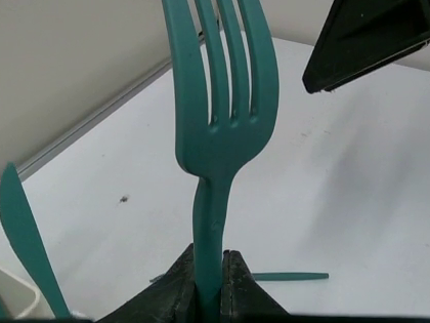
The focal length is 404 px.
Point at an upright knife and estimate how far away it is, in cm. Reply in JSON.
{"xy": [26, 242], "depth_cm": 19.0}
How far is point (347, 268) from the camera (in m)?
0.435
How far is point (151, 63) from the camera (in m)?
0.761
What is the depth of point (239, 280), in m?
0.109
